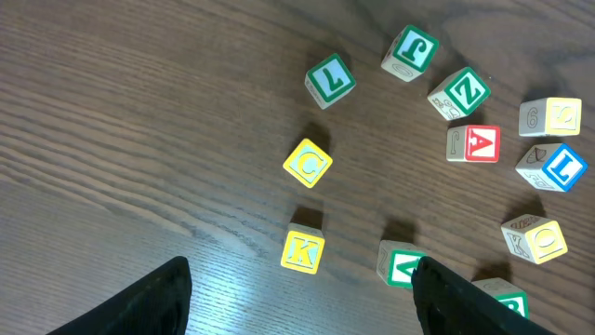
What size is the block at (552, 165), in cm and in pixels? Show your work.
Actual size ≈ 4.4 cm
Edges: (534, 187), (569, 146)
Size in the image = √((569 - 534)² + (187 - 146)²) = 54 px
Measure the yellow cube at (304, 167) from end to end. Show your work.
Actual size ≈ 3.0 cm
Edges: (296, 178), (319, 149)
Size in the image = √((319 - 296)² + (178 - 149)²) = 37 px
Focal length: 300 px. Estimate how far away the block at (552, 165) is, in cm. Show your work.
Depth = focal length × actual size / size in the image = 300 × 4.4 / 54 = 24.4 cm
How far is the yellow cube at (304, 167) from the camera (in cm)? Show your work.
Depth = focal length × actual size / size in the image = 300 × 3.0 / 37 = 24.3 cm
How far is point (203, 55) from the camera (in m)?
0.27
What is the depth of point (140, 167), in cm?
26.6
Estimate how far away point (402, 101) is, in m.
0.28
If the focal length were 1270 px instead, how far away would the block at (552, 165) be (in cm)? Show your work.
Depth = focal length × actual size / size in the image = 1270 × 4.4 / 54 = 103.5 cm
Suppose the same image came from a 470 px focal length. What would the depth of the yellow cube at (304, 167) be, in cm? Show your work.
Depth = focal length × actual size / size in the image = 470 × 3.0 / 37 = 38.1 cm
